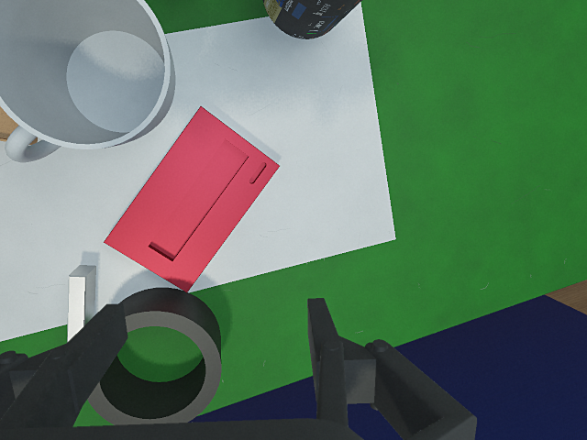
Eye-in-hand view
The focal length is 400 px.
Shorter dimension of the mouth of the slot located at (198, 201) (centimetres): 2.2
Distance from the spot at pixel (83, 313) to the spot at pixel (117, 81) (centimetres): 17.4
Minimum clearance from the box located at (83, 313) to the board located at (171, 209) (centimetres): 2.4
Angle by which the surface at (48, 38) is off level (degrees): 84
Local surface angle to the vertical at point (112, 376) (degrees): 0
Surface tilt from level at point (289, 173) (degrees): 0
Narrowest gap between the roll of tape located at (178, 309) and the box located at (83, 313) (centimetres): 0.5
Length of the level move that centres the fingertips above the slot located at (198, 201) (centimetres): 2.7
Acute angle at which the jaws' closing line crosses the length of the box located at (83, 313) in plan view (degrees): 82
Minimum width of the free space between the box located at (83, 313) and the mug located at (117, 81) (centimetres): 8.6
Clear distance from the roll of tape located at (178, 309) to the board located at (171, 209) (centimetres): 0.5
